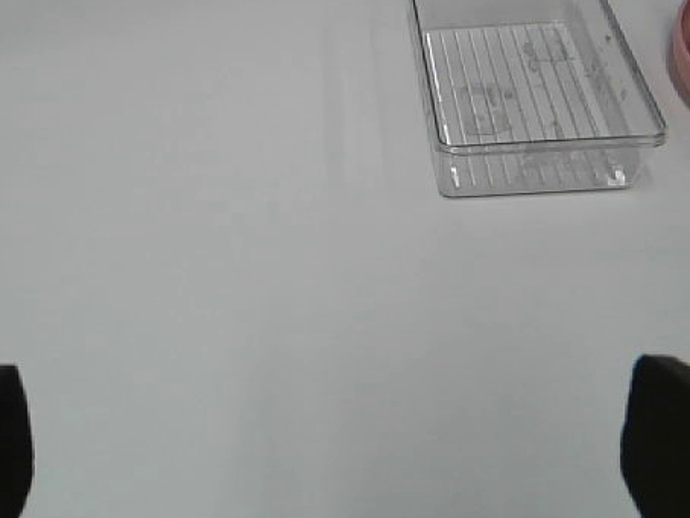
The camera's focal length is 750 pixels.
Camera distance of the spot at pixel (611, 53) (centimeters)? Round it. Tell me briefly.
The estimated depth of the spot at pixel (611, 53) from the camera is 50 cm.
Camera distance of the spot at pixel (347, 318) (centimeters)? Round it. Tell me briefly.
The estimated depth of the spot at pixel (347, 318) from the camera is 42 cm.
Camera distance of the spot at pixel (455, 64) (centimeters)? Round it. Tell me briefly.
The estimated depth of the spot at pixel (455, 64) from the camera is 55 cm.
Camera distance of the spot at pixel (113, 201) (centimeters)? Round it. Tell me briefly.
The estimated depth of the spot at pixel (113, 201) from the camera is 47 cm.
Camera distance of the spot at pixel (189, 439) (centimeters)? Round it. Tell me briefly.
The estimated depth of the spot at pixel (189, 439) from the camera is 38 cm.
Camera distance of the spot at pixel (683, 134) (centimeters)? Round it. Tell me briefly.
The estimated depth of the spot at pixel (683, 134) from the camera is 50 cm.
